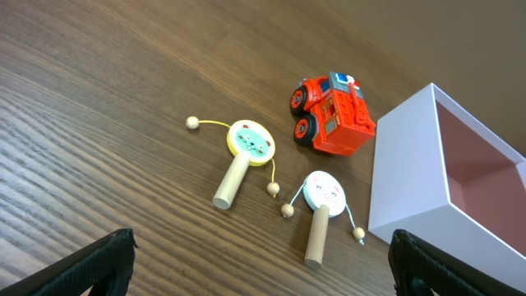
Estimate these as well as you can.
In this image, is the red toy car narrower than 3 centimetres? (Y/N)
N

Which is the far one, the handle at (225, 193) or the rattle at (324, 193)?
the rattle

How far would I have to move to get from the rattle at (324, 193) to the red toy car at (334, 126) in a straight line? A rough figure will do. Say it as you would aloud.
seven centimetres

